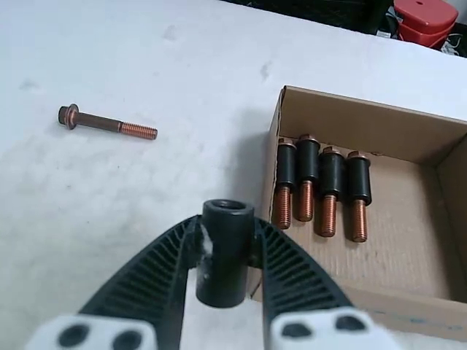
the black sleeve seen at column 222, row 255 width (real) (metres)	0.019
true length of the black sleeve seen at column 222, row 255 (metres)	0.042
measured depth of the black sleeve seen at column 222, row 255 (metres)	0.123
